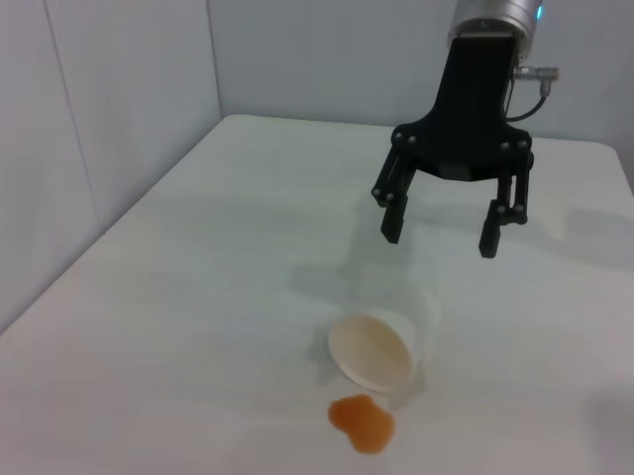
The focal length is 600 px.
The range offset of point x=605, y=283 beyond point x=268, y=360 is 4 inches.
Seen from the camera, of point x=153, y=21 and point x=585, y=296 the further one is point x=153, y=21.
As the crow flies, point x=268, y=360 to point x=605, y=283 is 14 inches.
A straight line from point x=153, y=21 to point x=585, y=296 would be 23 inches long.
Along the camera's viewing axis, point x=63, y=200 is 24 inches out.
